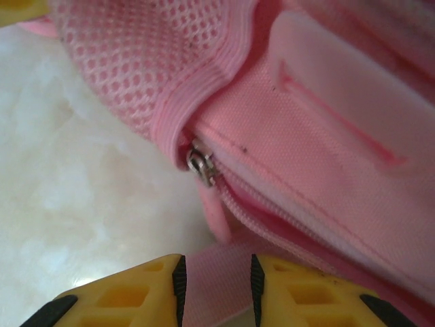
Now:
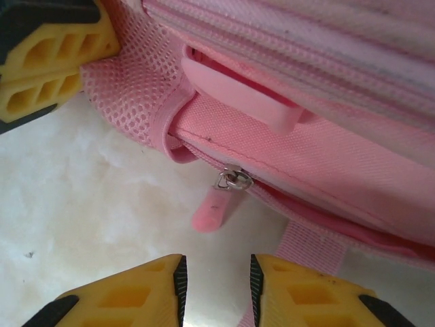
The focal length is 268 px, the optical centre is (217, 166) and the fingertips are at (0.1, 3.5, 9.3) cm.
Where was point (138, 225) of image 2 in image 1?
[91, 195]
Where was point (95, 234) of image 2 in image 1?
[33, 193]
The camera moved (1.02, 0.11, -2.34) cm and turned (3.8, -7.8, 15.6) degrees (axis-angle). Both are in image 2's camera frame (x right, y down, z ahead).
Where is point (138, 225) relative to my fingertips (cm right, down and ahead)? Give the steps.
Same point in image 1: (91, 195)
Lens distortion: small
Without the rotation = (91, 195) rotated by (-3.8, 7.8, -15.6) degrees = (145, 238)
Shift in y = 238 − 225 = 13 px
Pixels from centre = 238 − 166 = 72 px
Depth = (focal length × move down − pixels from centre × move ahead) ÷ shift = (268 × 0.11 − 72 × (-2.34)) ÷ 13 = (29.48 − (-168.48)) ÷ 13 = 197.96 ÷ 13 = 15.2 cm
Right of the camera = (x − centre x) × depth ÷ focal length = (138 − 217) × 15.2 ÷ 268 = -4.5 cm
Down from the camera = (y − centre y) × depth ÷ focal length = (225 − 166) × 15.2 ÷ 268 = 3.3 cm
Offset = (right, down, depth) − fingertips = (-4.5, 3.3, 15.2) − (0.1, 3.5, 9.3) = (-4.6, -0.2, 5.9) cm
Between the fingers? no
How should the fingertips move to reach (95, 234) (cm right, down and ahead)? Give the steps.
Same point in image 1: (33, 193)
Lens distortion: small
Without the rotation = (33, 193) rotated by (-3.8, 7.8, -15.6) degrees = (95, 249)
Shift in y = 249 − 234 = 15 px
Pixels from centre = 249 − 166 = 83 px
Depth = (focal length × move down − pixels from centre × move ahead) ÷ shift = (268 × 0.11 − 83 × (-2.34)) ÷ 15 = (29.48 − (-194.22)) ÷ 15 = 223.7 ÷ 15 = 14.9 cm
Right of the camera = (x − centre x) × depth ÷ focal length = (95 − 217) × 14.9 ÷ 268 = -6.8 cm
Down from the camera = (y − centre y) × depth ÷ focal length = (234 − 166) × 14.9 ÷ 268 = 3.8 cm
Offset = (right, down, depth) − fingertips = (-6.8, 3.8, 14.9) − (0.1, 3.5, 9.3) = (-6.9, 0.3, 5.6) cm
Between the fingers? no
